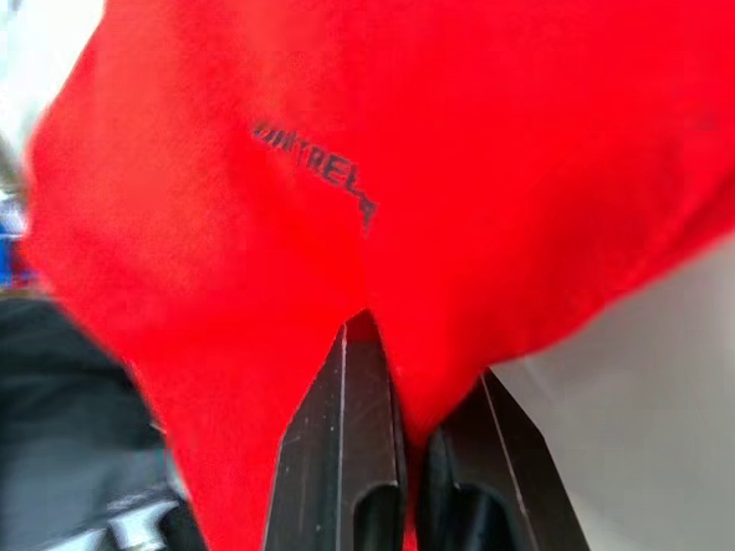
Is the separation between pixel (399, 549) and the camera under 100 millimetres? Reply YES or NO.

YES

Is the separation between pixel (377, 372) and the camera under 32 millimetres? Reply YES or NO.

NO

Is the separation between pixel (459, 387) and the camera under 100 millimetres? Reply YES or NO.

YES

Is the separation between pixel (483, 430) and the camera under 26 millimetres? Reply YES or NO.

NO

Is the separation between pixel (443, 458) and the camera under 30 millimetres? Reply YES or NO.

NO

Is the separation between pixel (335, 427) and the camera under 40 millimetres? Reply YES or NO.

NO

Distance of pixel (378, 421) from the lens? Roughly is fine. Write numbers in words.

Sixty-two millimetres

